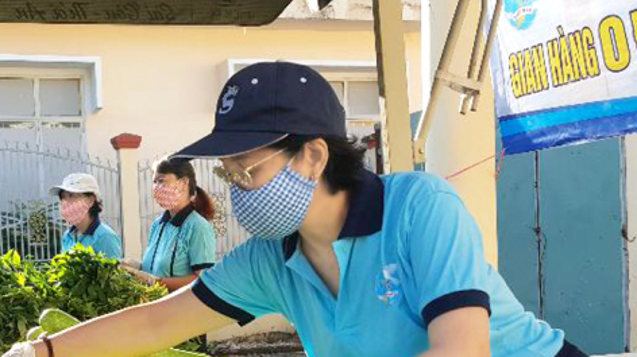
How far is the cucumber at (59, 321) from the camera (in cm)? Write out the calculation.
Endpoints: (41, 328), (74, 317)
Real size ≈ 12.9 cm
Size in pixels = sqrt((74 - 41)^2 + (328 - 317)^2) = 35 px
Focal length ≈ 1010 px
Depth = focal length * real size / size in pixels = 1010 * 12.9 / 35 = 372.3 cm
